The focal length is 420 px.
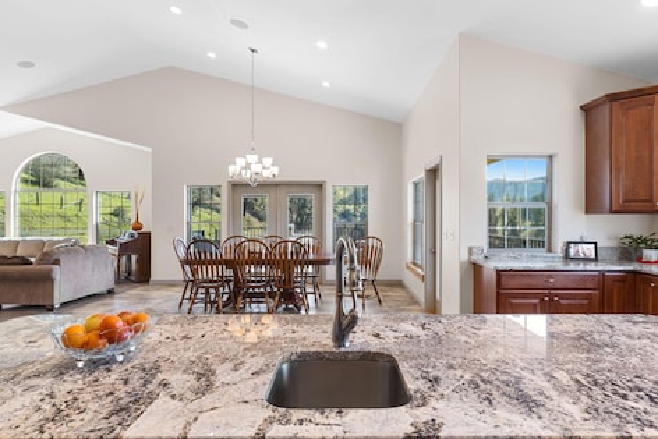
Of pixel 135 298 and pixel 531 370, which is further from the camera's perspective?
pixel 135 298

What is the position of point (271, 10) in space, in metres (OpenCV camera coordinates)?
(-0.58, -2.09, 4.32)

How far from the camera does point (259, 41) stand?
5312mm

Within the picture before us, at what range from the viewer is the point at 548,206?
4.03 m

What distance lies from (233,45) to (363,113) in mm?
2563

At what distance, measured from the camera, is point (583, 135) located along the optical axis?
3.89m

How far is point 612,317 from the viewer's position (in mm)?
1643

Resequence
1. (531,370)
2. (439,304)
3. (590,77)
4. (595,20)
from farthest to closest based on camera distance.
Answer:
1. (439,304)
2. (590,77)
3. (595,20)
4. (531,370)

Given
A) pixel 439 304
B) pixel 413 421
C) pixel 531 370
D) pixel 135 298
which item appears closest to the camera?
pixel 413 421

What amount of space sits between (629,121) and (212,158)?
6.19 m

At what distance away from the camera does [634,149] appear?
3418mm

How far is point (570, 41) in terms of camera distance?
3.61 meters

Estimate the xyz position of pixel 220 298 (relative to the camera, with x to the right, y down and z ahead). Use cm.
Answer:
(-131, 97, 515)

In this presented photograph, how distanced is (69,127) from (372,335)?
26.6 feet

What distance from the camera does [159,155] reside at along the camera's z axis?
7.67m

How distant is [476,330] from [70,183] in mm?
9329

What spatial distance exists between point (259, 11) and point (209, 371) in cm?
422

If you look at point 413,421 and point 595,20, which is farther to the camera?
point 595,20

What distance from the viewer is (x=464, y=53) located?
392cm

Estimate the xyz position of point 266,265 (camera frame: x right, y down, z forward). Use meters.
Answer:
(-0.70, 0.52, 4.79)

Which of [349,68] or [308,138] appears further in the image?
[308,138]

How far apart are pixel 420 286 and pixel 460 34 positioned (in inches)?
128

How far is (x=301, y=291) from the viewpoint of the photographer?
17.0 ft
